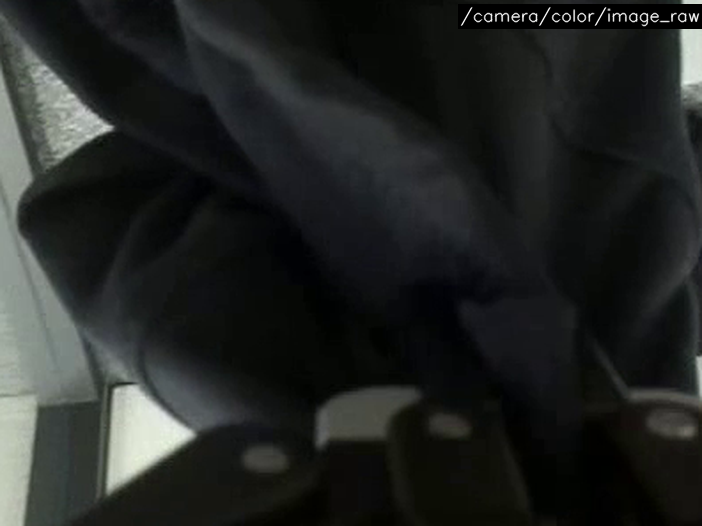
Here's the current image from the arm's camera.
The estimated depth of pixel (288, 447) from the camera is 12.3 centimeters.
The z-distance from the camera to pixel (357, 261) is 16.2 centimeters.
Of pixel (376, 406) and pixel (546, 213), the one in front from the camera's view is pixel (376, 406).
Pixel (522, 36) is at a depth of 17.2 centimeters.
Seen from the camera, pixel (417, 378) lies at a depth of 15.1 centimeters.
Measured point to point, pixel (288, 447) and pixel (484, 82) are 6.7 centimeters apart.
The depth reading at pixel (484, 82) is 17.0 centimeters.
